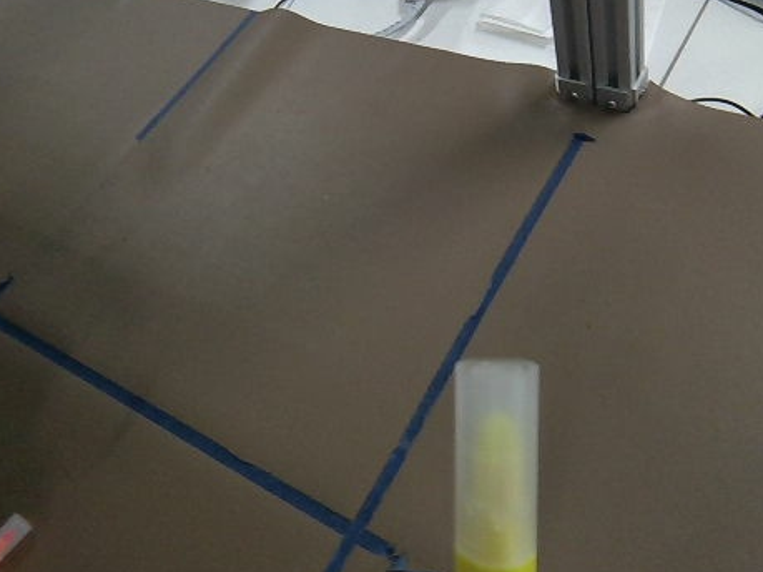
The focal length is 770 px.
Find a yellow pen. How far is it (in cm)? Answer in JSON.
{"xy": [497, 391], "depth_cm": 13.4}
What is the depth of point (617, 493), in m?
0.446
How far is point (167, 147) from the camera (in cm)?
72.1
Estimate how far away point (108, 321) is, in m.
0.612
